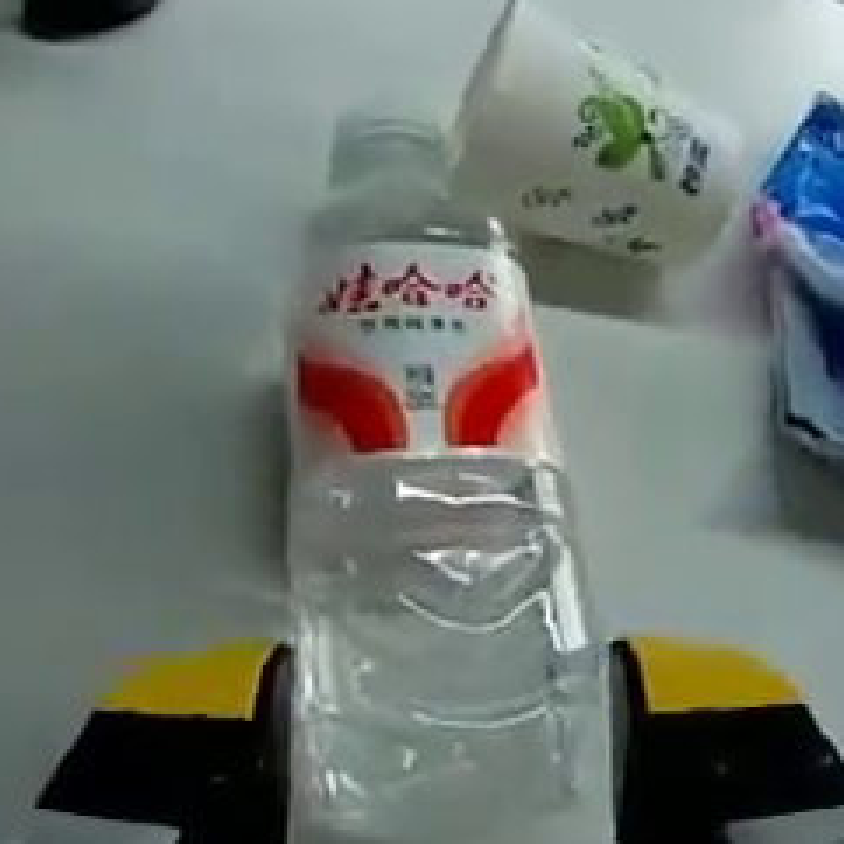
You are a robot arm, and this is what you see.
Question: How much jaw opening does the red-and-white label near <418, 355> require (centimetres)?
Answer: Roughly 4.4 cm.

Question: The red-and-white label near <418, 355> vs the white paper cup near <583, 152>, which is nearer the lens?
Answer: The red-and-white label.

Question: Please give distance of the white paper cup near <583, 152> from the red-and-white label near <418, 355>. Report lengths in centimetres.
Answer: Roughly 8.8 cm.

